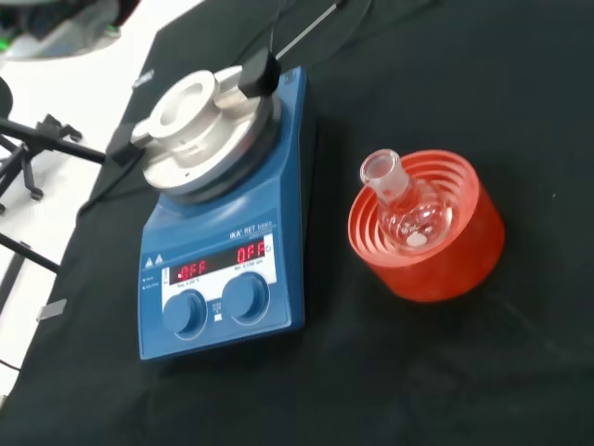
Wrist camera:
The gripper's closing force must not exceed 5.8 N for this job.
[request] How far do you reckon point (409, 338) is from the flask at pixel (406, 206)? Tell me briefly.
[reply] approx 0.09 meters
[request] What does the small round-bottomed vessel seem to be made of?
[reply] It seems to be made of clear glass.
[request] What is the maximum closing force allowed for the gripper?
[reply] The maximum closing force allowed is 5.8 N.
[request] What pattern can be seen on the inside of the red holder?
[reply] Concentric ring-shaped steps
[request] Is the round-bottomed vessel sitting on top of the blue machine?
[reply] No, it is sitting in the red holder beside the machine.
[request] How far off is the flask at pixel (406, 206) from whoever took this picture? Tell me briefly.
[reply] 0.36 meters from the camera.
